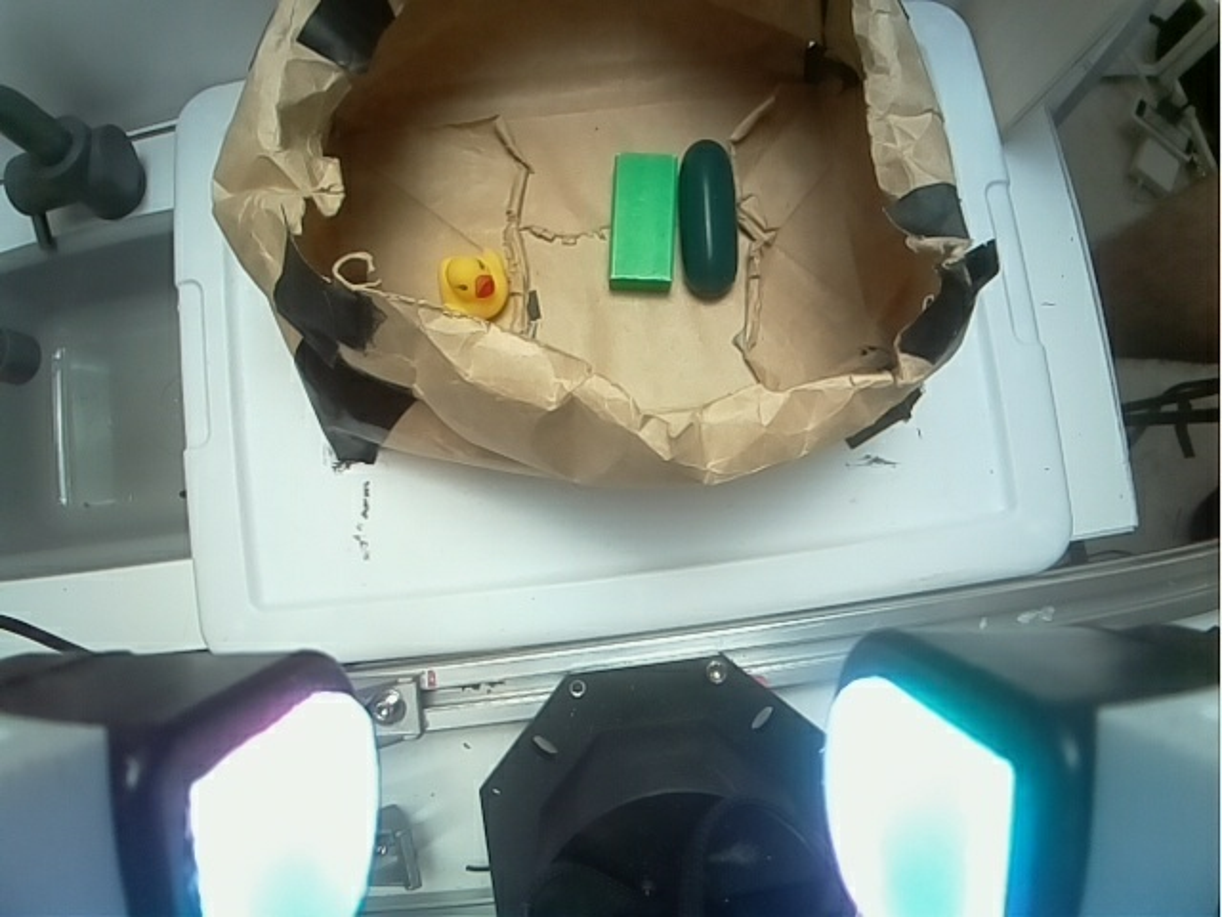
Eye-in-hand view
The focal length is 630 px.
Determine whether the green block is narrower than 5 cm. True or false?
true
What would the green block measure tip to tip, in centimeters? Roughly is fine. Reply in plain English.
Probably 6 cm.
